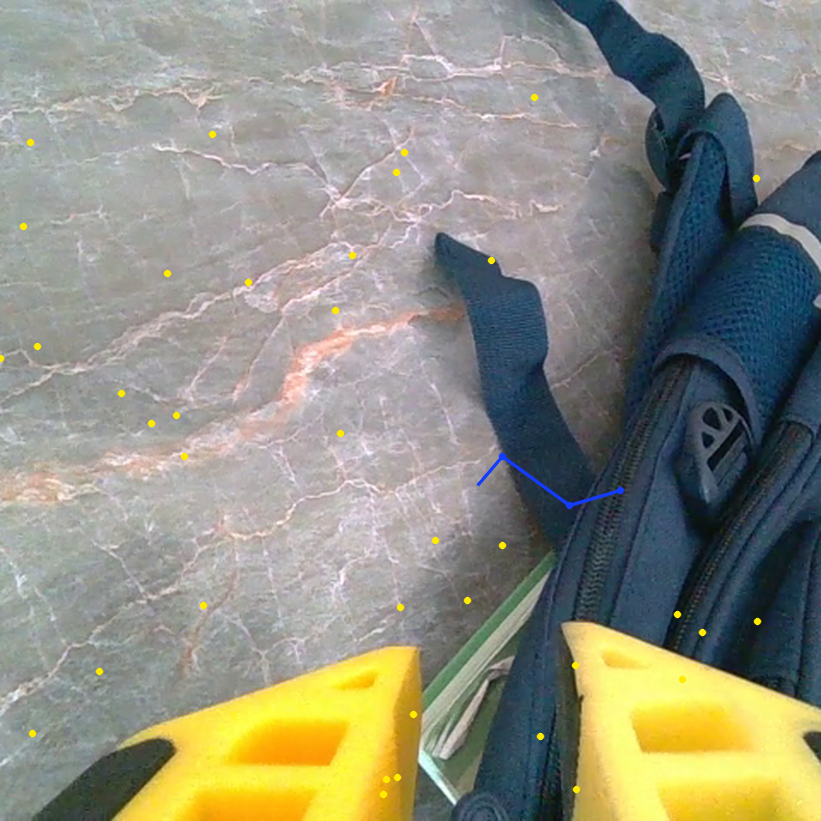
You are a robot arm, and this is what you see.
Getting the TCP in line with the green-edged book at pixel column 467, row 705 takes 6mm to the left and 96mm down.
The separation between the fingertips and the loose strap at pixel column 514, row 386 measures 148mm.
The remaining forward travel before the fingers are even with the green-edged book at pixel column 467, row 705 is 75mm.
